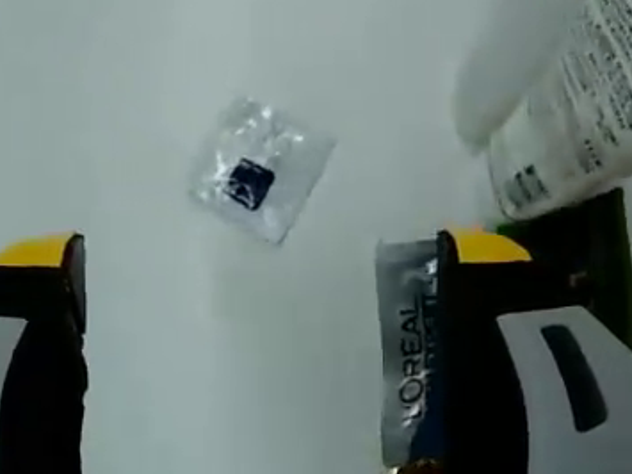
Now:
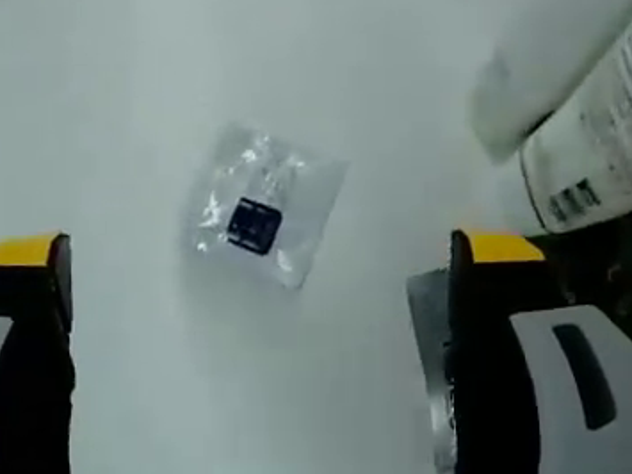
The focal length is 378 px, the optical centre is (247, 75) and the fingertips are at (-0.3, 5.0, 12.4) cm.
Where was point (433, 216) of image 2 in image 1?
[409, 195]
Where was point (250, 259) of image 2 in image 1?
[242, 212]
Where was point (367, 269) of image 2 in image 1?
[343, 233]
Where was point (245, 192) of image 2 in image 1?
[246, 154]
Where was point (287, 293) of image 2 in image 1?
[270, 245]
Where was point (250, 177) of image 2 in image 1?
[251, 142]
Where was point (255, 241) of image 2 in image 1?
[249, 197]
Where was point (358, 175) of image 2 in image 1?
[346, 153]
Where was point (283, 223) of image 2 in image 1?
[274, 184]
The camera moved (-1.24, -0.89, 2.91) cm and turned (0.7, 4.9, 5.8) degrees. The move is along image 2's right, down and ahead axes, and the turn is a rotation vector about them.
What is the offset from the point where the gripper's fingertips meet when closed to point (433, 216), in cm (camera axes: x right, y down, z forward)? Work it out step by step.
Match in image 1: (409, 195)
Lens distortion: too large to triangulate
Estimated depth ≈ 14.6 cm
Right of the camera ≈ 8.3 cm
Down from the camera ≈ 6.3 cm
From the fingertips = (right, down, depth) − fingertips = (8.3, 6.3, 14.6) − (-0.3, 5.0, 12.4) = (8.6, 1.3, 2.2) cm
Between the fingers? no
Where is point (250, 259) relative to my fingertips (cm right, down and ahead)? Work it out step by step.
Match in image 1: (242, 212)
Lens distortion: too large to triangulate
Estimated depth ≈ 15.5 cm
Right of the camera ≈ 0.1 cm
Down from the camera ≈ 8.2 cm
From the fingertips = (right, down, depth) − fingertips = (0.1, 8.2, 15.5) − (-0.3, 5.0, 12.4) = (0.4, 3.2, 3.1) cm
Between the fingers? no
